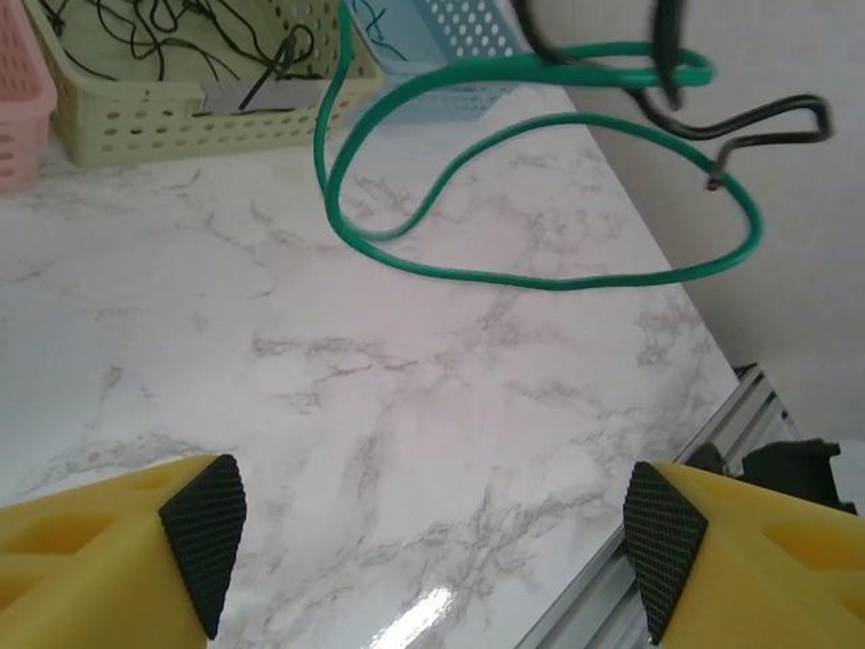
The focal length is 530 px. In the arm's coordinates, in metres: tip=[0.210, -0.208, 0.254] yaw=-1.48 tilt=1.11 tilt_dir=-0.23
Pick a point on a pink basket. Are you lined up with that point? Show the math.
Pink basket: pixel (29, 95)
Spot straight below the gripper: (187, 565)
Gap right in the image ≈ -0.135 m
Gap up in the image ≈ 0.206 m
Image right, in the arm's axes = (cos(yaw), sin(yaw)) = (cos(-1.48), sin(-1.48)) = (0.091, -0.996)
Image up, in the arm's axes = (-sin(yaw), cos(yaw)) = (0.996, 0.091)
Move = gap right × image right + gap up × image up = -0.135 × (0.091, -0.996) + 0.206 × (0.996, 0.091) = (0.193, 0.153) m
Goal = tip + move = (0.210, -0.208) + (0.193, 0.153) = (0.403, -0.055) m
Distance to move = √(0.193² + 0.153²) = 0.246 m
Lined up (within 0.02 m)? 0.246 ≥ 0.02, so no
